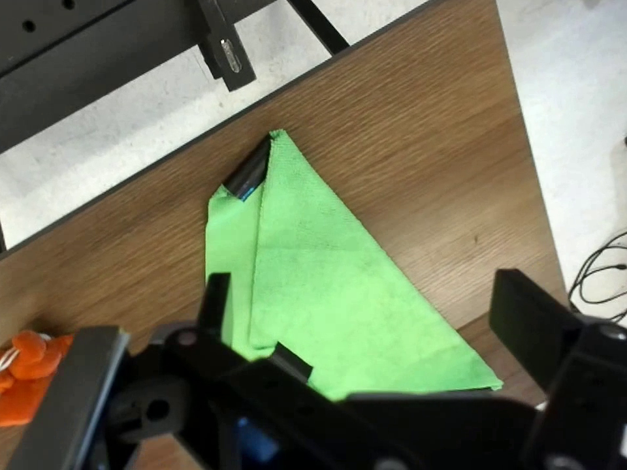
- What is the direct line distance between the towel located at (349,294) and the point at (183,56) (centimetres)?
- 81.2 centimetres
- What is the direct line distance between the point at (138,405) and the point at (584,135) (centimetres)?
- 139.7 centimetres
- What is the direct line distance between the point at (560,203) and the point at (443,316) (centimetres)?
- 104.0 centimetres
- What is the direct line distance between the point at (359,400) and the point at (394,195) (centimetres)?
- 30.4 centimetres
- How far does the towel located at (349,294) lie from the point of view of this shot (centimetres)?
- 41.1 centimetres
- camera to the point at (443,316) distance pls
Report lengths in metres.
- 0.459 metres
